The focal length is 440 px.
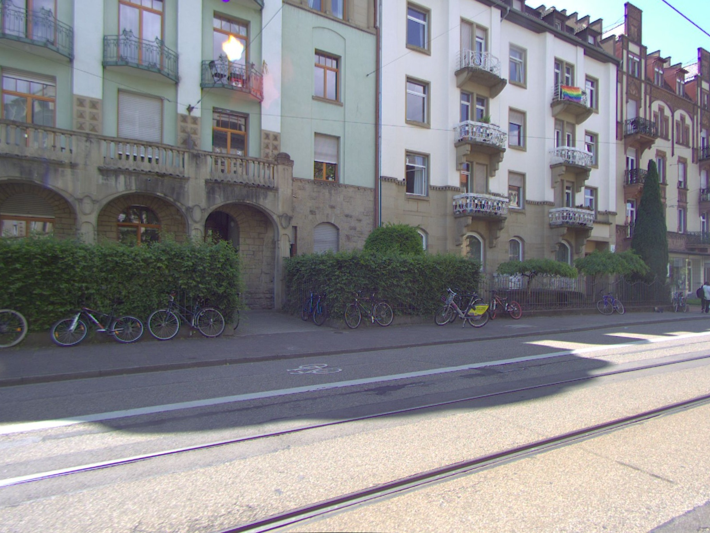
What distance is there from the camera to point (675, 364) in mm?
7723

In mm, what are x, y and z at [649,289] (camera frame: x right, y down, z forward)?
(15062, 1145, 22896)

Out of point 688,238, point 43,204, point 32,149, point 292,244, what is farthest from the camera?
point 688,238

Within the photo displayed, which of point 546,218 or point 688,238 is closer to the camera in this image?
point 546,218

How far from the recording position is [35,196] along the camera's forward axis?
13.1 meters

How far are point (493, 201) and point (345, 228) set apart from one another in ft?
27.0

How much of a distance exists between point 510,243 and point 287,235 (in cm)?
1587

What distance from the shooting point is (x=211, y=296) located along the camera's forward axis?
10.4 m

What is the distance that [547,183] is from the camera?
87.4ft

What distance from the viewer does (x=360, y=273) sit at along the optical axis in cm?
1275

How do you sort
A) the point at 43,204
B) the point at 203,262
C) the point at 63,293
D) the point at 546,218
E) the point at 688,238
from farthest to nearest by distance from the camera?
1. the point at 688,238
2. the point at 546,218
3. the point at 43,204
4. the point at 203,262
5. the point at 63,293

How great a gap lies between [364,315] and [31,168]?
991 centimetres

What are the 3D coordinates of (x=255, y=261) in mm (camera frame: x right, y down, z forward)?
(-3815, -194, 16620)

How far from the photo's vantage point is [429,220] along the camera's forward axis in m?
22.1

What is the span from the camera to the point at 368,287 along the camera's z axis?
12.8 m

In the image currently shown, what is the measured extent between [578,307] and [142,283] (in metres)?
16.5

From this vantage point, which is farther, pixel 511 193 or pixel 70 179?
pixel 511 193

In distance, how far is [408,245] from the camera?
1482cm

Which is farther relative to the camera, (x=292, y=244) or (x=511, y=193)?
(x=511, y=193)

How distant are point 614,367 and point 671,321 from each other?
10.8 metres

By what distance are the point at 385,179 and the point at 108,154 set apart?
11.3 m

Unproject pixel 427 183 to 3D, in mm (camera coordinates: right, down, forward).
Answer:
(3586, -3988, 22013)

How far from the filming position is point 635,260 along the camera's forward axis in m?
22.7
